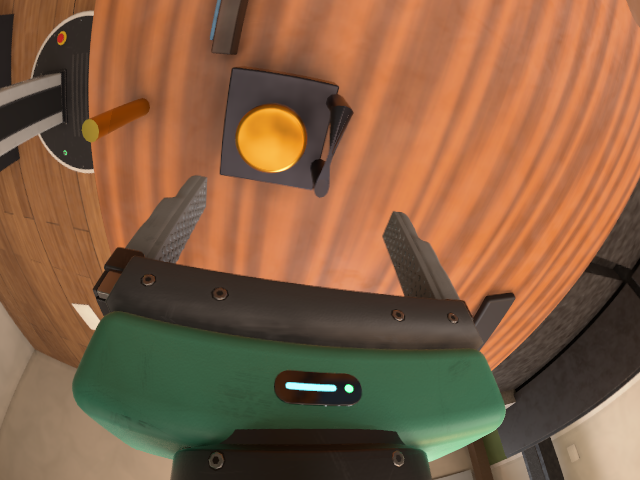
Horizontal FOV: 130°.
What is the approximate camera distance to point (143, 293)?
62 millimetres

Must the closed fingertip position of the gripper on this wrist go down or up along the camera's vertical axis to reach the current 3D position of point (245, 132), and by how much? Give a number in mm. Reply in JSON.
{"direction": "up", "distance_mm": 61}

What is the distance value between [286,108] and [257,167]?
52 mm

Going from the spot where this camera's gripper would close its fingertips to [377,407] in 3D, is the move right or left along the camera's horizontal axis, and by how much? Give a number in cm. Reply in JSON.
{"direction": "right", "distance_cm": 2.4}

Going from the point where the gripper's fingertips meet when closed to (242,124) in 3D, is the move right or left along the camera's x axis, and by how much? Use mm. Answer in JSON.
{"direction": "left", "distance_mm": 46}

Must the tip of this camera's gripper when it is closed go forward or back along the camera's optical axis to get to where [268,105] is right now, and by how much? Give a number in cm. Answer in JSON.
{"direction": "forward", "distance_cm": 2.3}

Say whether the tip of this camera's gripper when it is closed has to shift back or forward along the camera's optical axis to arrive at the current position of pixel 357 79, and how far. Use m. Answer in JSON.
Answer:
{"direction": "forward", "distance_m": 0.073}

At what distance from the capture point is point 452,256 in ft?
1.22

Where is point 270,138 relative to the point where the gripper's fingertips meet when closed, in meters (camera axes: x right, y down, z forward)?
(-0.025, -0.057, 0.037)

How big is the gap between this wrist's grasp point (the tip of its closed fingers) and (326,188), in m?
0.06

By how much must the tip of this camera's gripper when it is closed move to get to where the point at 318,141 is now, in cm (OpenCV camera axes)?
(1.1, -6.6, 7.0)

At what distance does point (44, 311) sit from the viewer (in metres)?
1.65

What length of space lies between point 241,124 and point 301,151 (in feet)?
0.17

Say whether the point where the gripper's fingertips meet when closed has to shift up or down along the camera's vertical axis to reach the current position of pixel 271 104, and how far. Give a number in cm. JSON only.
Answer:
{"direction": "up", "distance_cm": 8.0}

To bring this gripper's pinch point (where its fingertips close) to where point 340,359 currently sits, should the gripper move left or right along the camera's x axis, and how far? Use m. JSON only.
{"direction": "right", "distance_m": 0.017}

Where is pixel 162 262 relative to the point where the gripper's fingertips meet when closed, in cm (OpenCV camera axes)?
(-3.3, 2.6, -9.1)

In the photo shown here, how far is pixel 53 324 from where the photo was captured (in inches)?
69.33

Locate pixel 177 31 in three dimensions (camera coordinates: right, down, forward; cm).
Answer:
(-13.5, -19.8, 19.2)

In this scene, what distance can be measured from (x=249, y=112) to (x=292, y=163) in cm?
5.2

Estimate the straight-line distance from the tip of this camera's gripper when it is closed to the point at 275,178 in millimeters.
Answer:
100
